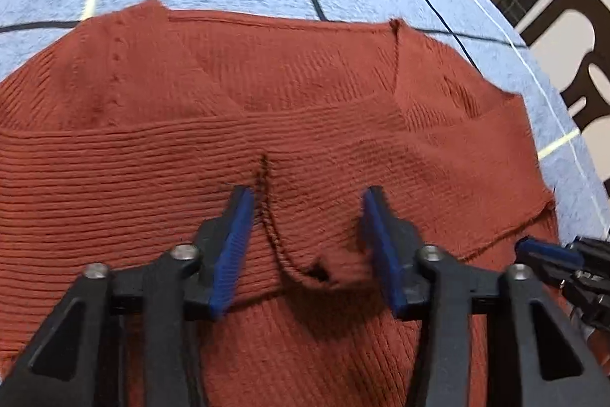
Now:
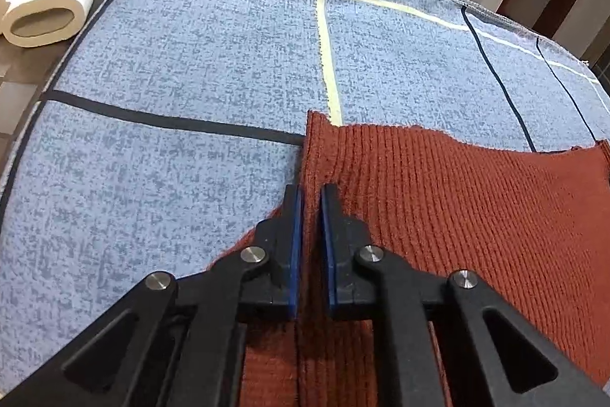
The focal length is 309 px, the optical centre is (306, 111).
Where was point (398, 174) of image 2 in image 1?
[113, 33]
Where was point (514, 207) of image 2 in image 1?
[256, 60]
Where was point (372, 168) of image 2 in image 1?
[91, 31]
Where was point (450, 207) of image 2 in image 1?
[162, 56]
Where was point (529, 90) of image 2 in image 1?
out of view
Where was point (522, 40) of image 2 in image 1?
out of view
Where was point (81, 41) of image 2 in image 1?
out of view
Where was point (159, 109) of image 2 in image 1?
out of view
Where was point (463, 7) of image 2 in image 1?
out of view
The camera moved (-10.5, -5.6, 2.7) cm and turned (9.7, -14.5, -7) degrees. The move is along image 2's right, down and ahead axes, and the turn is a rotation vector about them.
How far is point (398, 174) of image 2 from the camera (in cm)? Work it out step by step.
Same point in image 1: (113, 33)
Lens distortion: too large to triangulate
Estimated depth ≈ 14.0 cm
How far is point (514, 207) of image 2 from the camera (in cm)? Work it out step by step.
Same point in image 1: (256, 60)
Lens distortion: too large to triangulate
Estimated depth ≈ 14.5 cm
